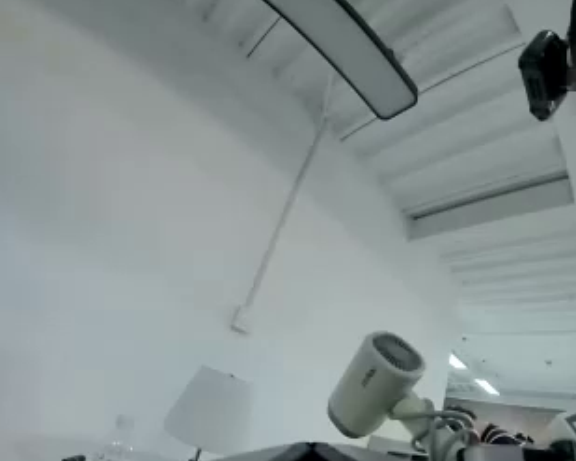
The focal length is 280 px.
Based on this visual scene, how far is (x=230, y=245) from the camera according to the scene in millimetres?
1141

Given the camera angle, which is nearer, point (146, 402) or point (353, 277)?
point (146, 402)

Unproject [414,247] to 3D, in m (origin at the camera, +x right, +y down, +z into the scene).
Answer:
(0.957, 0.097, 2.027)

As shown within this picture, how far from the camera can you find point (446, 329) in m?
2.06

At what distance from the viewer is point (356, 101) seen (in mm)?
1551

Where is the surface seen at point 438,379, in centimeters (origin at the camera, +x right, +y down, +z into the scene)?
(121.0, 113.3, 182.0)

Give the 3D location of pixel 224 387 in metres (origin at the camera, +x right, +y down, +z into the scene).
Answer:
(-0.147, 0.339, 0.549)

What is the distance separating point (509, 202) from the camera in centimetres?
149.9

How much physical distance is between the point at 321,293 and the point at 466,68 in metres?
1.31

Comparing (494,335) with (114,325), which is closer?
(114,325)

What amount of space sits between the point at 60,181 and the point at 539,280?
3.20 m

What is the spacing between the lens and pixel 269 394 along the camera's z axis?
1.02 meters

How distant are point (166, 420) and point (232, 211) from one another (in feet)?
2.76

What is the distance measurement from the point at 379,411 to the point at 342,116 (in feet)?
5.56

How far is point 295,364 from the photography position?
3.720ft

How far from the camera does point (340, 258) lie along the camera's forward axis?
1.49 metres

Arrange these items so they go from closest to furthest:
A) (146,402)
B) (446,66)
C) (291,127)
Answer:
(146,402), (446,66), (291,127)

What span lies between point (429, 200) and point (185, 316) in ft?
5.78

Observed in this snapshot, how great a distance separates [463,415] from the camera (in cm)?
19.8

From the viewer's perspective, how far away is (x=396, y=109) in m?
1.12

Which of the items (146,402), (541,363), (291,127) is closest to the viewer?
(146,402)

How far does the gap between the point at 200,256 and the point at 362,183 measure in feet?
3.83

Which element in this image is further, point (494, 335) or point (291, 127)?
point (494, 335)
